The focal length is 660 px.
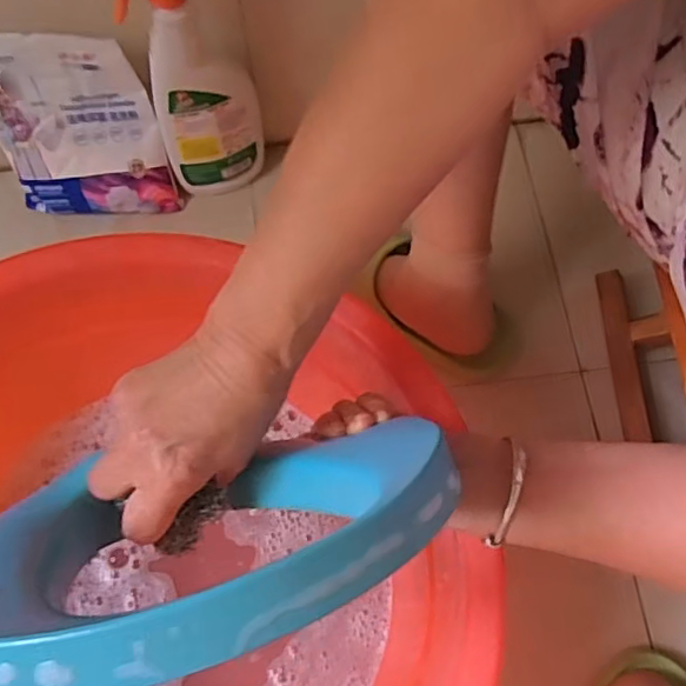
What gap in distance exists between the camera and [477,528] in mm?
335

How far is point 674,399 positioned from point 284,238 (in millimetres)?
485

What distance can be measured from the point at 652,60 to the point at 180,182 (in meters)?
0.463

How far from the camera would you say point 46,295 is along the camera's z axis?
0.479 metres

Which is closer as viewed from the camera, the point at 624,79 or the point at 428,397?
the point at 624,79

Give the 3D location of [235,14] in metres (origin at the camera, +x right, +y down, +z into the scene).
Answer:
(-0.089, -0.276, 0.589)

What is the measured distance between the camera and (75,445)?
0.578m

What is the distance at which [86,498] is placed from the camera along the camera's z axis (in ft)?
1.154

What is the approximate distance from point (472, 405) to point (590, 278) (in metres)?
0.185

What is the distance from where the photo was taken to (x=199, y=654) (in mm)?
192

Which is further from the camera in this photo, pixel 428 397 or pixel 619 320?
pixel 619 320

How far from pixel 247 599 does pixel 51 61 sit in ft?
1.833

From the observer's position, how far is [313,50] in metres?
0.648

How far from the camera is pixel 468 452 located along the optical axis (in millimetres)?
350

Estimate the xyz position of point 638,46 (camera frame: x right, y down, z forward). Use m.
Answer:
(0.162, -0.160, 0.369)

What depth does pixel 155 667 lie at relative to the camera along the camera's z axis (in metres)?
0.191

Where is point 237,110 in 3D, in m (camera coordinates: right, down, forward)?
(-0.096, -0.214, 0.640)

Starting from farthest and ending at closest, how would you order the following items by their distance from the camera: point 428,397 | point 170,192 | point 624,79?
point 170,192 > point 428,397 > point 624,79

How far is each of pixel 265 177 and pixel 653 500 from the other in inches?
21.59

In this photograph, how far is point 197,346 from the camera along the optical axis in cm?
33.5

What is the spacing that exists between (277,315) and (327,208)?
0.056 m

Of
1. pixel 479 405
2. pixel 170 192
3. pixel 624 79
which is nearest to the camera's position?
pixel 624 79

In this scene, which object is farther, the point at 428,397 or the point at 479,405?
the point at 479,405
